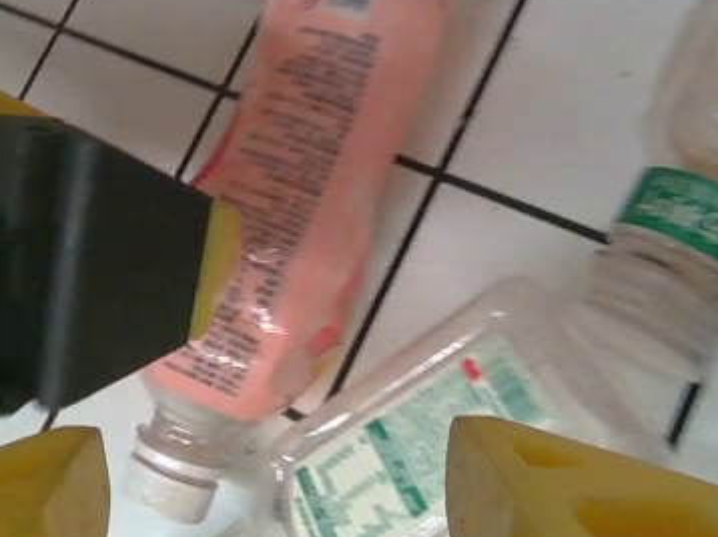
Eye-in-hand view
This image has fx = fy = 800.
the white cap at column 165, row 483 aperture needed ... 1.7 cm
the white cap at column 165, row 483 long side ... 2.8 cm
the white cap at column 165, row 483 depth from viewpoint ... 24.5 cm
